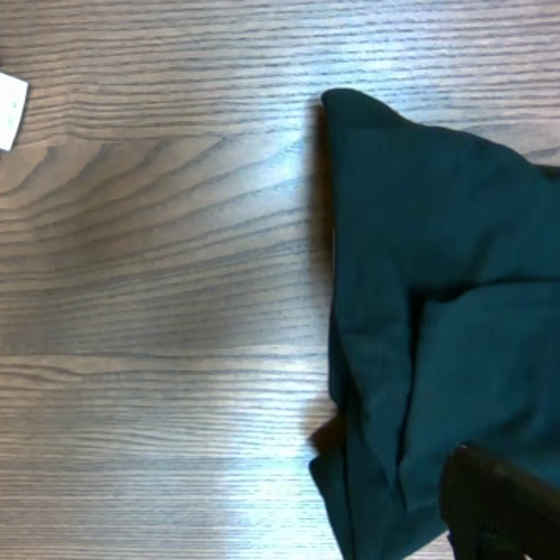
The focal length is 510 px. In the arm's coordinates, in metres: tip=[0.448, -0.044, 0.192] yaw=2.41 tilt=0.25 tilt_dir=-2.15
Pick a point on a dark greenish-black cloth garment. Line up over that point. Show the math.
Dark greenish-black cloth garment: at (517, 311)
Going straight down, the gripper lands at: (218, 269)
Offset right in the image: about 0.160 m
Offset up in the image: about -0.016 m
Image right, in the arm's axes = (cos(yaw), sin(yaw)) = (cos(2.41), sin(2.41)) = (-0.744, 0.668)
Image up, in the arm's axes = (-sin(yaw), cos(yaw)) = (-0.668, -0.744)
Move = offset right * image right + offset up * image up = 0.160 * (-0.744, 0.668) + (-0.016) * (-0.668, -0.744) = (-0.108, 0.119) m
New position = tip + move = (0.448, -0.044) + (-0.108, 0.119) = (0.340, 0.075) m
Distance to move = sqrt((-0.108)^2 + 0.119^2) = 0.161 m
Lined up already (within 0.02 m)? 0.161 >= 0.02, so no
